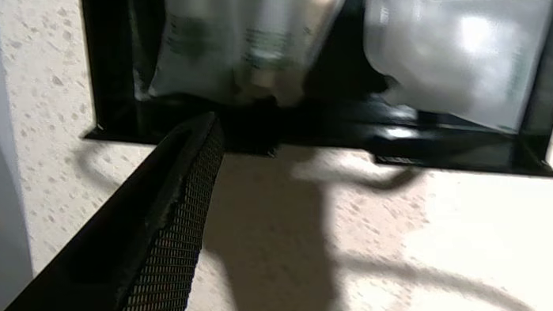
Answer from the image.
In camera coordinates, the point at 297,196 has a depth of 29cm.
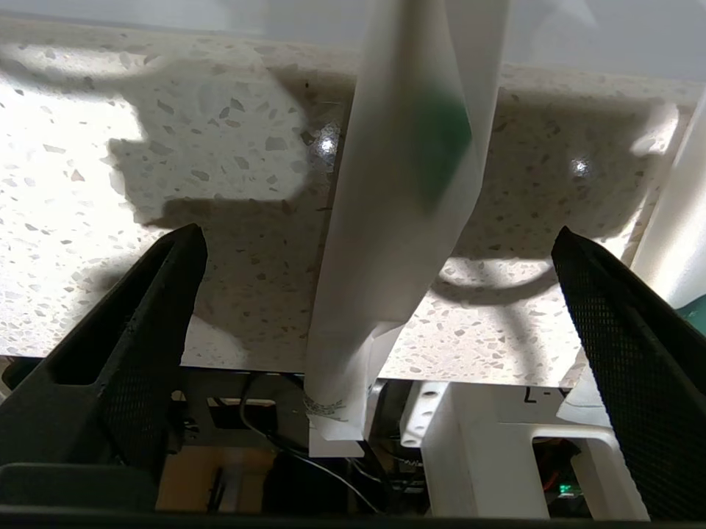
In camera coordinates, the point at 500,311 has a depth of 16cm.
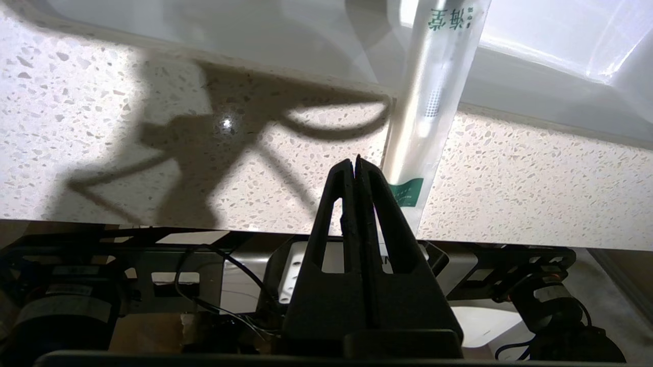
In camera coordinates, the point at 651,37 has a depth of 31cm.
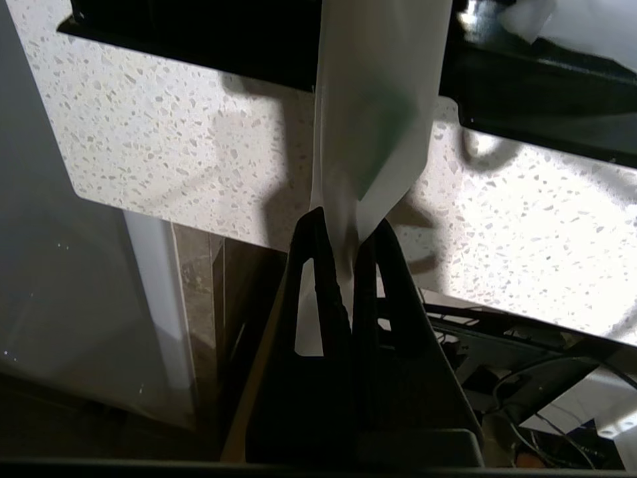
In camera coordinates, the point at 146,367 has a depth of 95cm.
